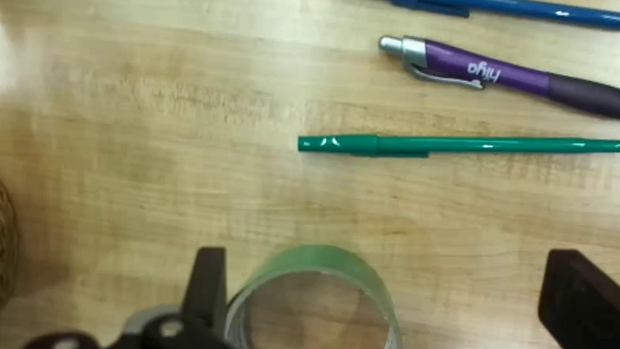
Operator: For this image, is the green pen @ (460, 147) less than 0.6m away from the camera? Return a boolean.
Robot: true
Operator: Please tell me the depth of the spot at (291, 228) as seen from the camera. I need it in m. Round it.
Robot: roughly 0.30m
Operator: Quick sanity check: the spot at (16, 27) more than 0.5m out from the camera? Return a boolean.
Robot: false
Operator: Distance of the green pen @ (460, 147) relative to the spot at (16, 27) in m? Round it.
Robot: roughly 0.24m
Operator: What is the depth value of the spot at (242, 310) in m? Round it.
Robot: roughly 0.30m
